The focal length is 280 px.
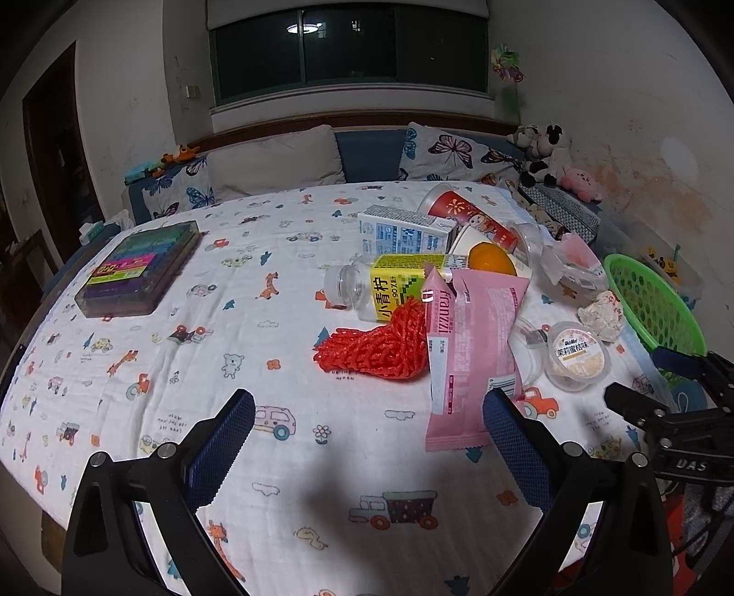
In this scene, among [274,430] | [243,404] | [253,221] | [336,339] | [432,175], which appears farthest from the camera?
[432,175]

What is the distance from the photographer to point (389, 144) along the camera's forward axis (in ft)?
3.75

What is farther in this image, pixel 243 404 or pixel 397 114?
pixel 397 114

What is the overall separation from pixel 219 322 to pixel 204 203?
3.670 ft

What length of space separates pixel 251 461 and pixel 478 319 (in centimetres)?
18.5

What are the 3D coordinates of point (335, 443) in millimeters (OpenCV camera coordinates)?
(-22, 94, 186)

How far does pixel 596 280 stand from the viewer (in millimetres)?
232

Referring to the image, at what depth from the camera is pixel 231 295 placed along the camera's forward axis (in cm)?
31.8

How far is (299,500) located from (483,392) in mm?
141

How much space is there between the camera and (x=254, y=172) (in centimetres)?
102.7

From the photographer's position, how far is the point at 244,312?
292 mm

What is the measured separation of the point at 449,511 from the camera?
14.4cm

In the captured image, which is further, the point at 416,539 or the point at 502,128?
the point at 502,128

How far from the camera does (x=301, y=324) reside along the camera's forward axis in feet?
0.90

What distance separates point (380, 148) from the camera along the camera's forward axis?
115.1 centimetres

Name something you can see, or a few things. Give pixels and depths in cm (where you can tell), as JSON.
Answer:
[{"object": "milk carton", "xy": [403, 231], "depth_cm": 29.2}, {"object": "pink franzzi wrapper", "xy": [472, 349], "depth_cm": 16.4}, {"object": "red mesh net", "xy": [380, 349]}, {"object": "printed bed sheet", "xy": [230, 321], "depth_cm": 28.3}, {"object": "yellow-green label", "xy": [389, 286], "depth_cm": 23.6}]

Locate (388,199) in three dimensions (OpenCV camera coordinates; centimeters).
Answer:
(4.3, -21.7, 51.3)

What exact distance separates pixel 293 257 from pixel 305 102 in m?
1.79
